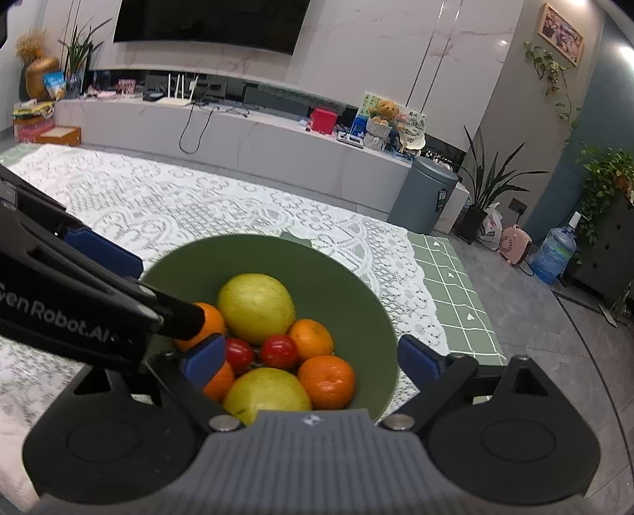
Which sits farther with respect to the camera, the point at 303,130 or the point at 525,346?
the point at 303,130

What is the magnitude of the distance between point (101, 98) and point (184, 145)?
29.05 inches

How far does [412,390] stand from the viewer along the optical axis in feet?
0.91

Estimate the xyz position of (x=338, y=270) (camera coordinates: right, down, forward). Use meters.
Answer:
(0.024, 0.003, 0.269)

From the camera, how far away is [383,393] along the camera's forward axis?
18.4cm

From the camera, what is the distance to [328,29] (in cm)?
125.8

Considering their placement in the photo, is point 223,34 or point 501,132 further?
point 501,132

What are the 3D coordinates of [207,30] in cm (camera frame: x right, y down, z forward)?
(-58.6, -132.4, 119.6)

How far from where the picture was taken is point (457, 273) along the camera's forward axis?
50.3 centimetres

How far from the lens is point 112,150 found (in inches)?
55.92

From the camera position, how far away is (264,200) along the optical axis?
0.50m

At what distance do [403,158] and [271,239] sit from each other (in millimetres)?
1512

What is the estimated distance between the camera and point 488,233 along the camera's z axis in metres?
1.69

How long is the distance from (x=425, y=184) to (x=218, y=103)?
1.25 metres

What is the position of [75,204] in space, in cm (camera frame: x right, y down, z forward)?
(-37.1, -9.8, 35.0)

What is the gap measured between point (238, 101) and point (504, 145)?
5.683 feet

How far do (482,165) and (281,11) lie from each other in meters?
1.48

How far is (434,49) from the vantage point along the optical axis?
4.166ft

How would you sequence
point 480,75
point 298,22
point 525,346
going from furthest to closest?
point 480,75 → point 298,22 → point 525,346

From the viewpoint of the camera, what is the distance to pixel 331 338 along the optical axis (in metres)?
0.27

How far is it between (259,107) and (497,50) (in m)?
1.55

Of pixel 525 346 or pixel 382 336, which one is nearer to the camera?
pixel 382 336

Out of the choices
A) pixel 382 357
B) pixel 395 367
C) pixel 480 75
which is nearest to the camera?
pixel 395 367
